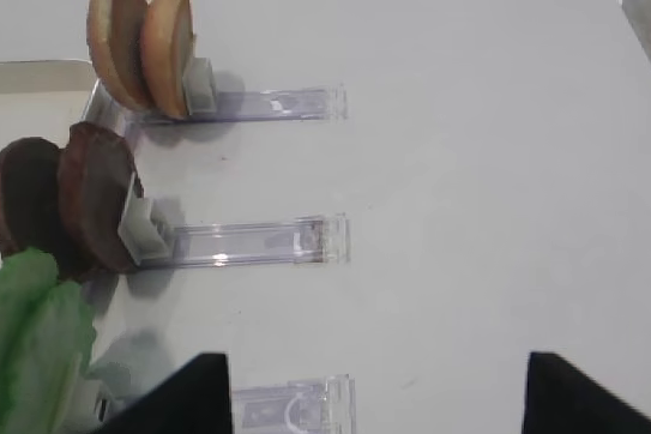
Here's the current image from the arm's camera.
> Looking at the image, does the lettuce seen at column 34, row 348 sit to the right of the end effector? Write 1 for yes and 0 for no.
0
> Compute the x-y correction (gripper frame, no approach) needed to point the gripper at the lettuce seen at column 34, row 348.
left 0.124 m, then down 0.037 m
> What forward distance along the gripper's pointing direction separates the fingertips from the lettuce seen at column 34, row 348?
approx. 0.085 m
